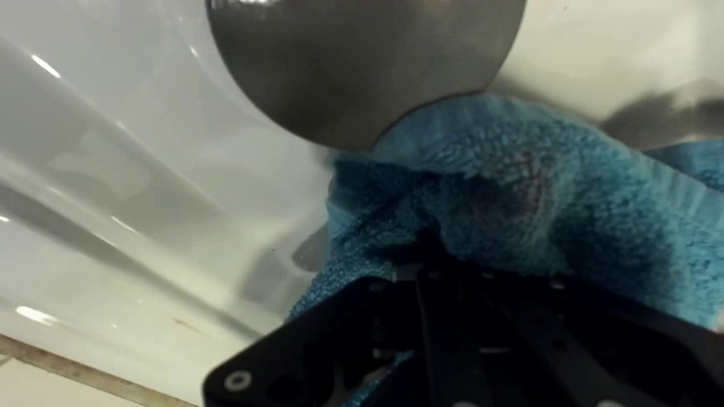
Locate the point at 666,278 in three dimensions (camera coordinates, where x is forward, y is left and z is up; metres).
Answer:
(0.116, -0.084, -0.020)

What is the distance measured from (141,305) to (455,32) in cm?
15.4

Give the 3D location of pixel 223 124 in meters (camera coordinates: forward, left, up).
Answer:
(0.138, 0.047, 0.027)

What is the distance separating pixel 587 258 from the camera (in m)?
0.12

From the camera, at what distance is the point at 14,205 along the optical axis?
0.430ft

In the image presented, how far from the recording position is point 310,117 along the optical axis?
0.380 feet

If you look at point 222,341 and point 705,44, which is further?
point 222,341

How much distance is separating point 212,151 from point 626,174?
130mm

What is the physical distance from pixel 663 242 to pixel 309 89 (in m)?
0.11

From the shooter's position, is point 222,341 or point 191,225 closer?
point 191,225

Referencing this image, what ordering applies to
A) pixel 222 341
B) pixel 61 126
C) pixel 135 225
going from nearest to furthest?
pixel 61 126, pixel 135 225, pixel 222 341

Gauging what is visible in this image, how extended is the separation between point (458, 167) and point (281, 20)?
0.06 metres

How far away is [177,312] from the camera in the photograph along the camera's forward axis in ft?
0.58

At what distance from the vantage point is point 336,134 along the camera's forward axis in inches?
4.75

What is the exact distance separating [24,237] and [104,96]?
2.17 inches

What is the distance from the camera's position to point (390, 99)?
0.12 m

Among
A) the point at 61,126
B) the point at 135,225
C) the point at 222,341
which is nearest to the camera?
the point at 61,126

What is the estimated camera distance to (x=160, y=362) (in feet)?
0.63

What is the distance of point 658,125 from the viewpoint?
0.514 feet

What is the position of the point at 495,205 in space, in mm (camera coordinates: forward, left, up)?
(116, -37, 0)

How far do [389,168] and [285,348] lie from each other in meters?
0.07

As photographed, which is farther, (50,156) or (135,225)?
(135,225)

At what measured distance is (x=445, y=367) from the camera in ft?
0.26
